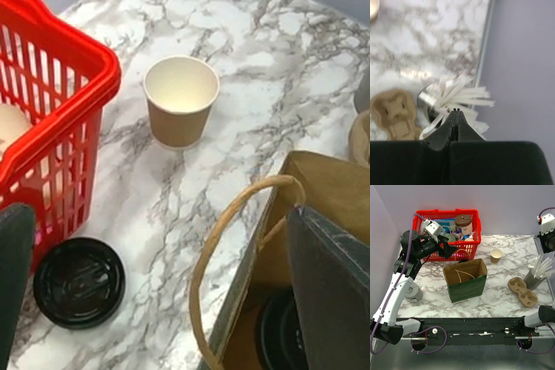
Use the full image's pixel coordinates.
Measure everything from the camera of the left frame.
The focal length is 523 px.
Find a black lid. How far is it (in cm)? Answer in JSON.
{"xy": [79, 282], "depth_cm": 52.5}
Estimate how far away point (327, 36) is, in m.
0.799
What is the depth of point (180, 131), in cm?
61.5
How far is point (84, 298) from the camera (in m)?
0.517
